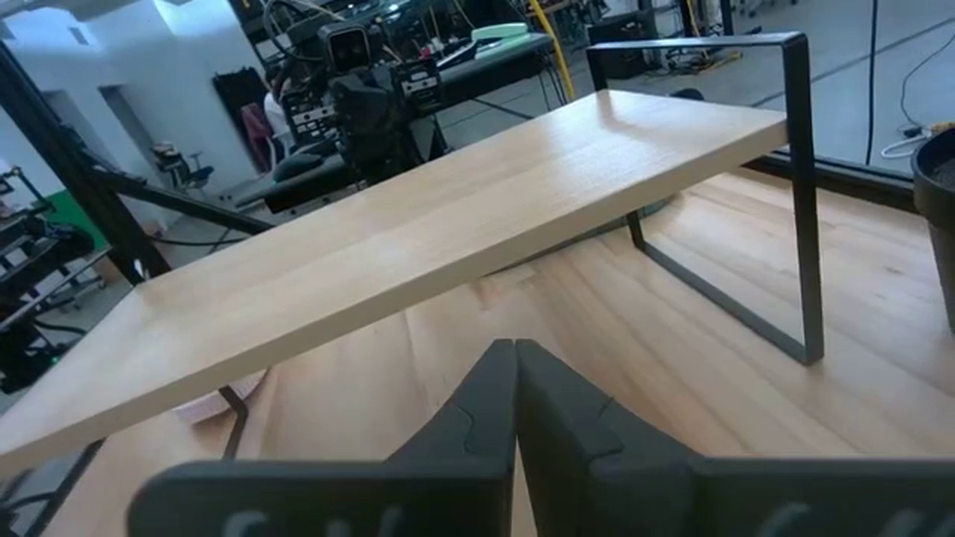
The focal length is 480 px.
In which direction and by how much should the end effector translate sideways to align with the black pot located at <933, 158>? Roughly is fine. right 226 mm
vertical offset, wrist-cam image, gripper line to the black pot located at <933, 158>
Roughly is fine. up 24 mm
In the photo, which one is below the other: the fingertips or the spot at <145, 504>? the spot at <145, 504>
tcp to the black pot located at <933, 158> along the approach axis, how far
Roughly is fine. ~155 mm
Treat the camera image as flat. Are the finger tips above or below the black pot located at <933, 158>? below
